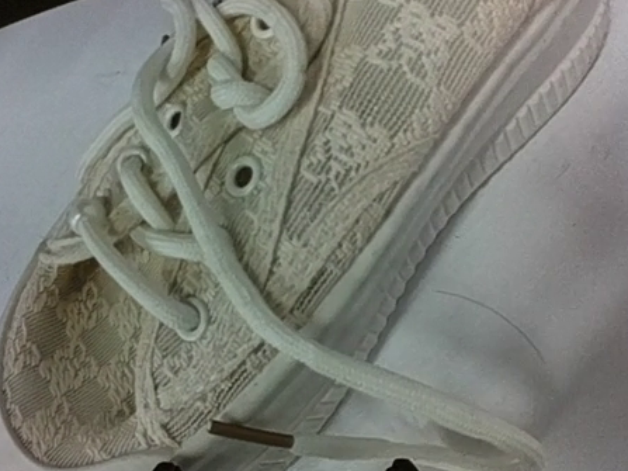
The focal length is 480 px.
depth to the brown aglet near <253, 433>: 3.6 inches
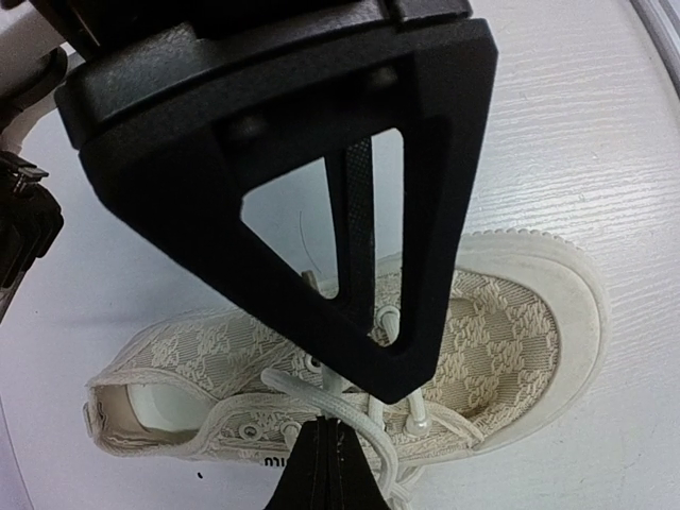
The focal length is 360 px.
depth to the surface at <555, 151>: 6.2 inches
